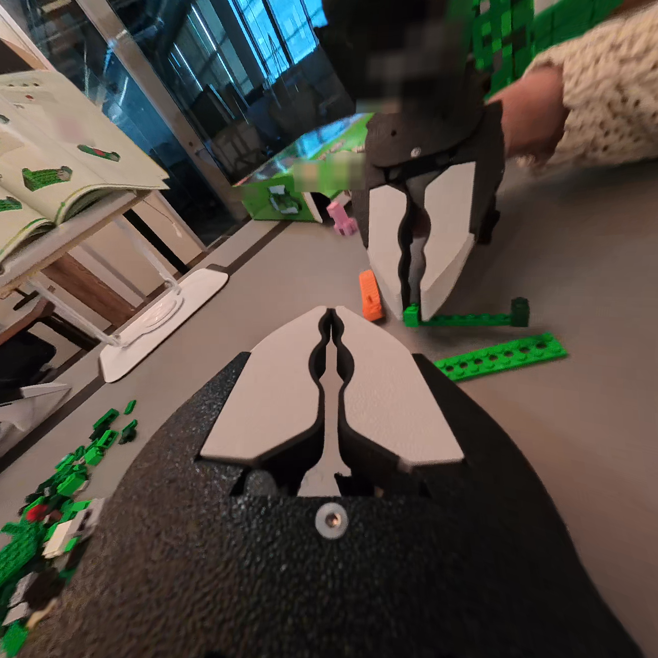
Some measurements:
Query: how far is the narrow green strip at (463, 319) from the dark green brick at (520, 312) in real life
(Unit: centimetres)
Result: ~3 centimetres
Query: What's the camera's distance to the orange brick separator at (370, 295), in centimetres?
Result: ~23 centimetres
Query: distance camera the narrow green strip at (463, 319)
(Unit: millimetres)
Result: ~167 millimetres
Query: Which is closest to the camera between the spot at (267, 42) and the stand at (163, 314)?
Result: the stand at (163, 314)
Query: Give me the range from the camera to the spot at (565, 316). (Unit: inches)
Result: ~6 inches
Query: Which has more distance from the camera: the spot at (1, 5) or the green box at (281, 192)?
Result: the spot at (1, 5)
